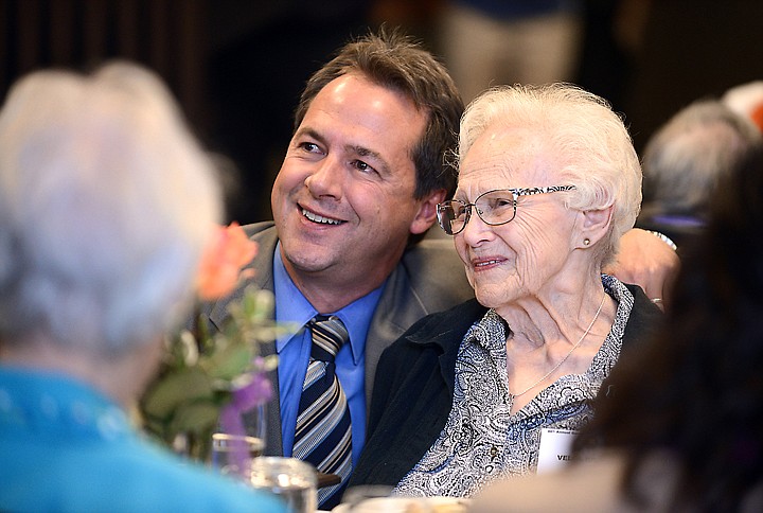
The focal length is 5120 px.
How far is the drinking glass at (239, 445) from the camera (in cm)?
474.8
